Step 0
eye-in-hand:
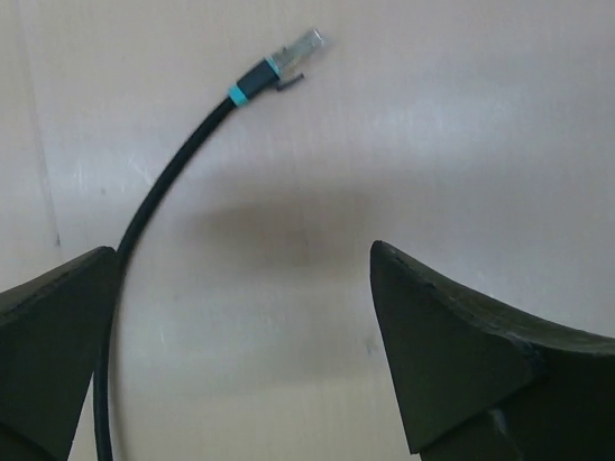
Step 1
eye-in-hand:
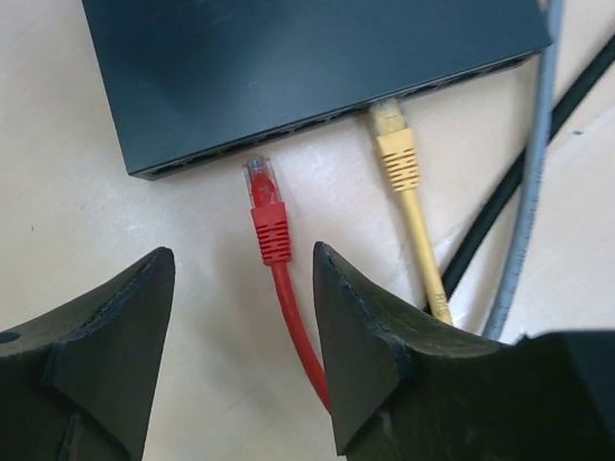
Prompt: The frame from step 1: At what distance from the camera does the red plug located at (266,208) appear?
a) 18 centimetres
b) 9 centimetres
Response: a) 18 centimetres

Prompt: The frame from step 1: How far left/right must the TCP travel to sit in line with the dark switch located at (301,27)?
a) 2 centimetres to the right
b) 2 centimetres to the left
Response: a) 2 centimetres to the right

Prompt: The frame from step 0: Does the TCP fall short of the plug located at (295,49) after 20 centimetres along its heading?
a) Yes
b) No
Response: b) No

